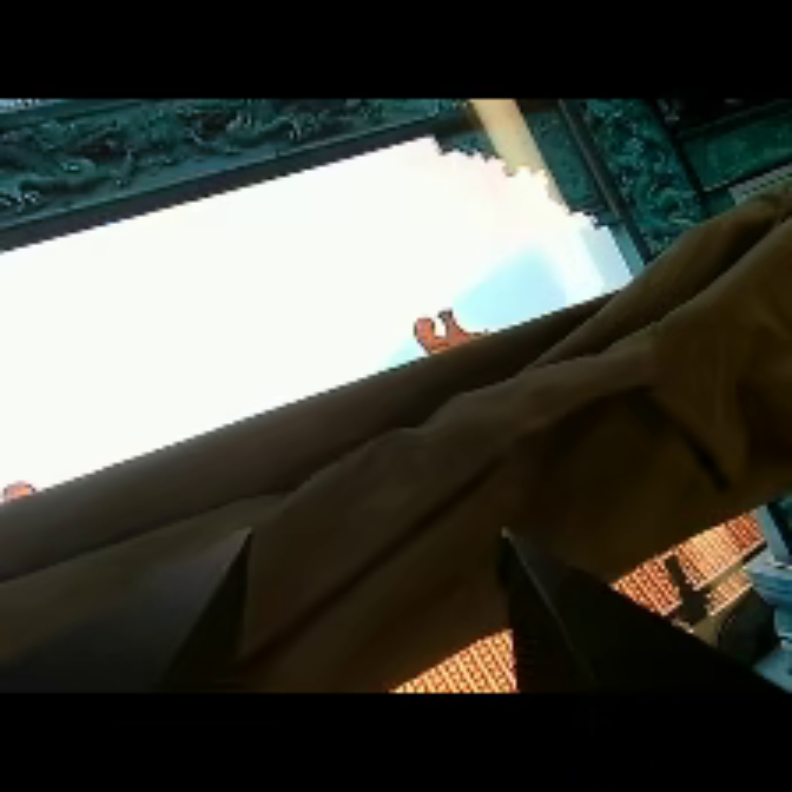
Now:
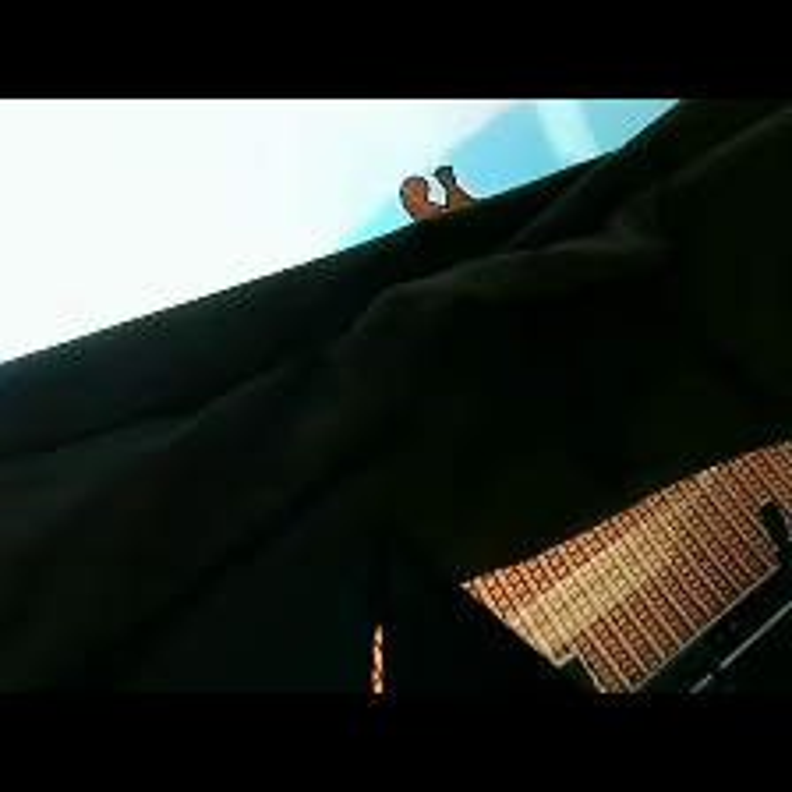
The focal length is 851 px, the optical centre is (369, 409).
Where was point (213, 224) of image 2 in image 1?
[300, 344]
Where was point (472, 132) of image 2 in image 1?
[502, 273]
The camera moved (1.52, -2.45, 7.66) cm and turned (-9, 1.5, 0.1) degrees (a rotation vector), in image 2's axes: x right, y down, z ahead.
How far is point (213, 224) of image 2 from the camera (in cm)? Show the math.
In image 1: (300, 344)
Lens distortion: small
With the camera's turn undone = (300, 344) rotated by (9, -1.5, -0.1) degrees = (275, 207)
Shift in x = 275 − 213 = 62 px
Pixels from centre = 275 − 369 = -94 px
Depth = (focal length × move right − pixels from centre × move ahead) ÷ shift = (851 × 1.52 − (-94) × 7.66) ÷ 62 = (1293.52 − (-720.04)) ÷ 62 = 2013.56 ÷ 62 = 32.5 cm
